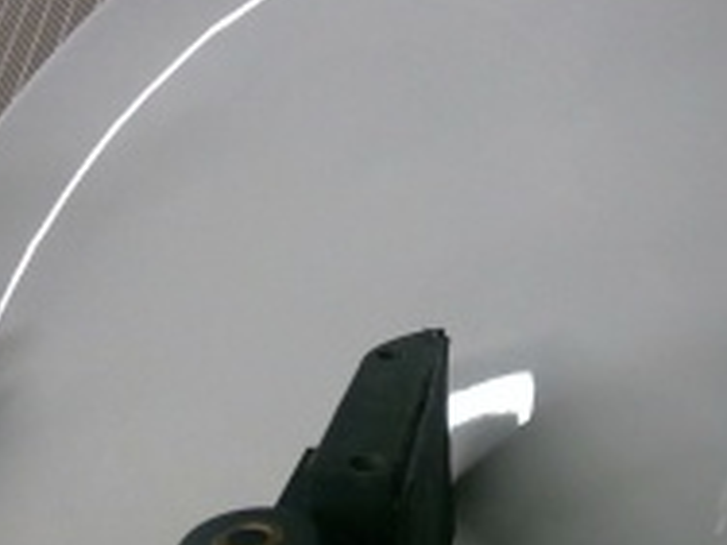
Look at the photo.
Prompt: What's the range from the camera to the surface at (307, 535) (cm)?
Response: Around 6.9 centimetres.

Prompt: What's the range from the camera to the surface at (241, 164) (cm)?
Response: Around 18.8 centimetres.

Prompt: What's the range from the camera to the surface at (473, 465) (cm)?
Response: Around 10.1 centimetres.

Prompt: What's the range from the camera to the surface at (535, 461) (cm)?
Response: Around 9.5 centimetres.

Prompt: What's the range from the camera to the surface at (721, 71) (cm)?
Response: Around 9.6 centimetres.

